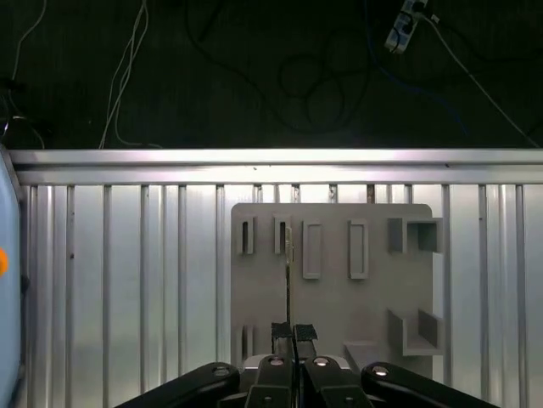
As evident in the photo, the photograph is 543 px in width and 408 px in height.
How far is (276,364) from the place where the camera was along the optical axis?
0.112 meters

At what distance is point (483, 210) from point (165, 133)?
3.456 ft

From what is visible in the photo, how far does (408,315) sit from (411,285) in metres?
0.031

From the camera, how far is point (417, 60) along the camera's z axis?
119.2 centimetres

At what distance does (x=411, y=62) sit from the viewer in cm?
119.1

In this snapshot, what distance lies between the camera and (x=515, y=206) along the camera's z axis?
14.02 inches

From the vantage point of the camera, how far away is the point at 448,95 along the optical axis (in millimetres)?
1190

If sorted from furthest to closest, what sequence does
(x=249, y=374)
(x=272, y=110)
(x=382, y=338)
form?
(x=272, y=110)
(x=382, y=338)
(x=249, y=374)

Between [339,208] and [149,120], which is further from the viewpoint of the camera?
[149,120]

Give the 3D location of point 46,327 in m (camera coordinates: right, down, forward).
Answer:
(-0.237, 0.125, 0.351)

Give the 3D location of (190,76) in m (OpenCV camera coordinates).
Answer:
(-0.283, -0.469, 1.190)

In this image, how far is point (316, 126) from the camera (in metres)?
1.183

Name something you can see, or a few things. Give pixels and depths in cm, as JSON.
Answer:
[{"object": "grey tray", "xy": [338, 305], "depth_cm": 34.3}]

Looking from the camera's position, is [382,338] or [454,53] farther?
[454,53]

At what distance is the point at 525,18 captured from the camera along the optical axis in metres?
1.201

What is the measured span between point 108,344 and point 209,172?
8.26 inches

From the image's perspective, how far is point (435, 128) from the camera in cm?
118.6

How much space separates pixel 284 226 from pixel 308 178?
0.196ft
